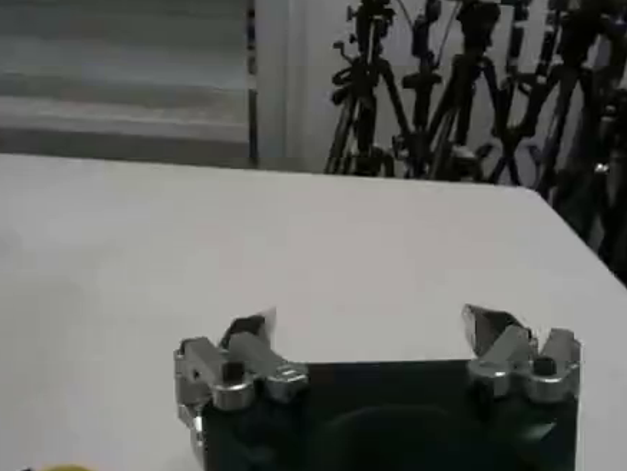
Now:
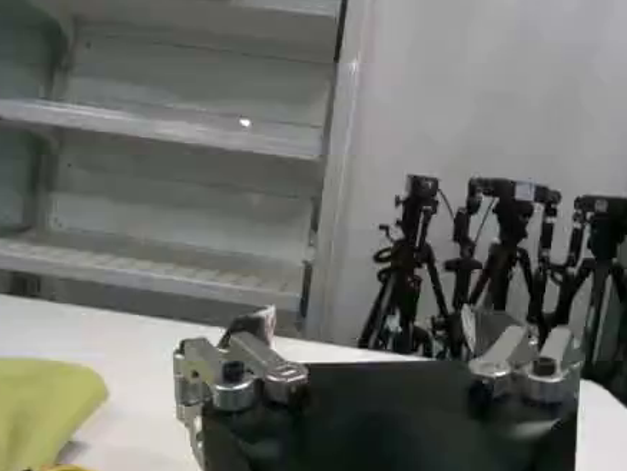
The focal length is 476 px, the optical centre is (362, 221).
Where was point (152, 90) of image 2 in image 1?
out of view
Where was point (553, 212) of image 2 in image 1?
[523, 15]
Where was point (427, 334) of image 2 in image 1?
[388, 154]
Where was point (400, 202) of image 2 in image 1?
[353, 15]
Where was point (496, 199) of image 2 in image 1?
[459, 4]
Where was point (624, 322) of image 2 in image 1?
[586, 129]
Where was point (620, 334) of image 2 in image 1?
[582, 141]
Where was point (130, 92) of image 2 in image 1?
out of view
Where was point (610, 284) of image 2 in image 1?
[578, 90]
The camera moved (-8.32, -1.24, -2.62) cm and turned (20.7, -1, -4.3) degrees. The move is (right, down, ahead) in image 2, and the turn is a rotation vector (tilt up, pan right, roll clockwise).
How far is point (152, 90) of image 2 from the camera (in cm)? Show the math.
Same point in image 1: out of view, so can't triangulate
Depth ≈ 151.8 cm
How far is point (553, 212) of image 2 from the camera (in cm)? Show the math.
Same point in image 1: (523, 15)
Lens distortion: small
With the camera's turn undone = (523, 15) rotated by (-20.7, 1, 4.3) degrees = (527, 209)
Disparity in x = 527 − 553 = -26 px
Pixels from centre = 527 − 362 = 165 px
Depth = (focal length × move right − pixels from centre × move ahead) / disparity = (476 × (-8.32) − 165 × (-2.62)) / (-26) = (-3960.32 − (-432.3)) / (-26) = -3528.02 / (-26) = 135.7 cm
